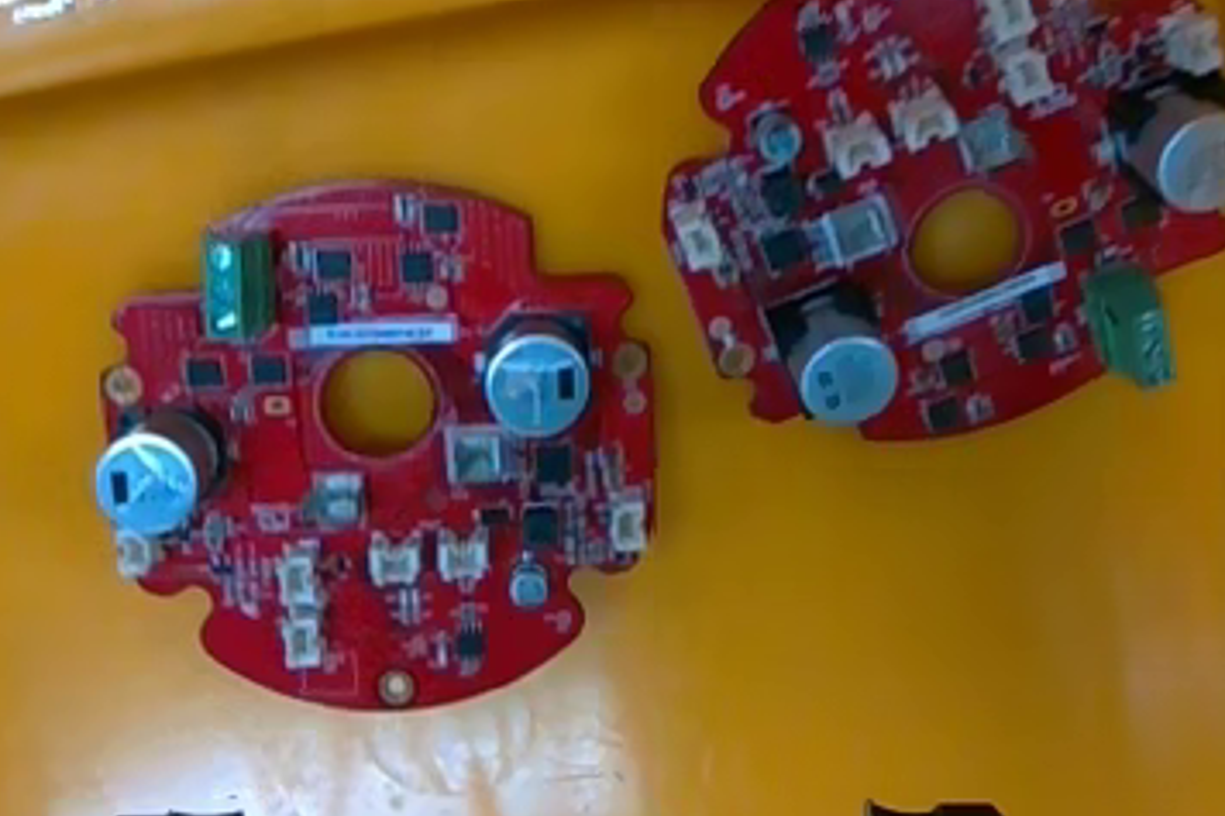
Q1. An arrow drawn on the photo from the silver cylindrical component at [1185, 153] to the green terminal block at [239, 284] points which way horizontally, right or left?
Options: left | right
A1. left

Q2. If a tool must reach the silver cylindrical component from the side facing the green terminal block at [239, 284], is that right or left, from the camera's view?
Options: left | right
A2. left

